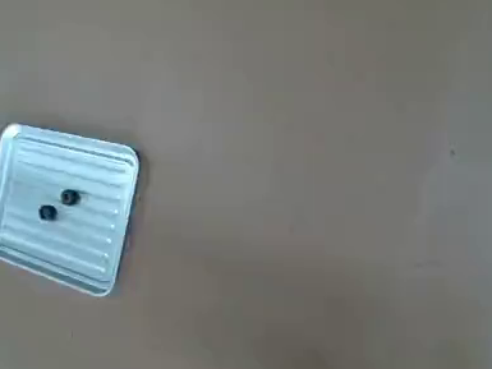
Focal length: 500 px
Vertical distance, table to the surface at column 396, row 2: 0.0 cm
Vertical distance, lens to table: 51.7 cm
